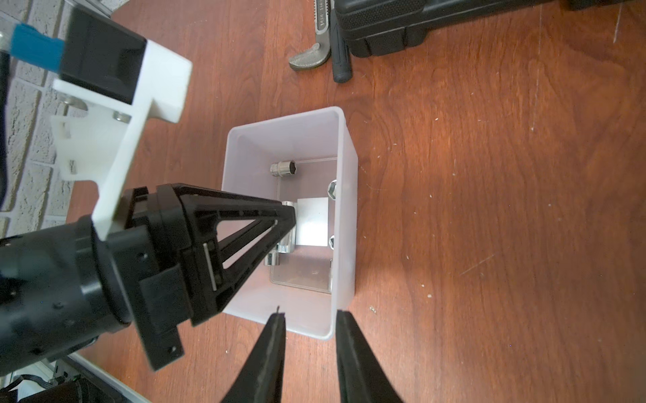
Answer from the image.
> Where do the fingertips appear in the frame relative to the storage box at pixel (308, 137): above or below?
below
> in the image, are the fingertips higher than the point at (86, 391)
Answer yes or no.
yes
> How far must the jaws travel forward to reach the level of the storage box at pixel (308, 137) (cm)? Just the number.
14.0
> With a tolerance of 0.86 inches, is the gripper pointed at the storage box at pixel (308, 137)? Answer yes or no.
no
